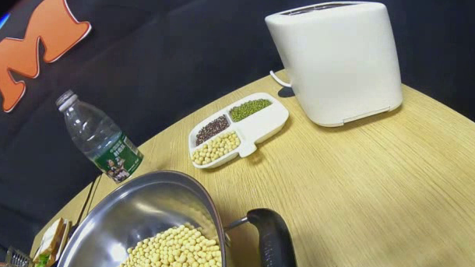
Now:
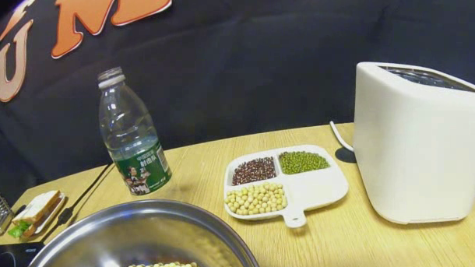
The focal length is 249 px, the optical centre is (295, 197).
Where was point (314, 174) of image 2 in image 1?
[259, 113]
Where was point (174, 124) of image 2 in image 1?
[135, 121]
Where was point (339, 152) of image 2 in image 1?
[281, 92]
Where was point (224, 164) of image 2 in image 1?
[187, 134]
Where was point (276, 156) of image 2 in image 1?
[227, 112]
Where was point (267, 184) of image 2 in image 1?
[222, 134]
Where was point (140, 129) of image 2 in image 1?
[105, 130]
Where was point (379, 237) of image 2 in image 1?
[324, 142]
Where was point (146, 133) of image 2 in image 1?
[111, 132]
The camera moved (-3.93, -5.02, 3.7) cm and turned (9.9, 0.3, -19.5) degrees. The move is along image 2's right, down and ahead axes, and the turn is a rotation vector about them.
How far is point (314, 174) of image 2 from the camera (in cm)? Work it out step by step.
Match in image 1: (259, 113)
Lens distortion: too large to triangulate
Estimated depth ≈ 30.4 cm
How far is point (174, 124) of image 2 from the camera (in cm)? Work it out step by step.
Match in image 1: (135, 121)
Lens distortion: too large to triangulate
Estimated depth ≈ 50.3 cm
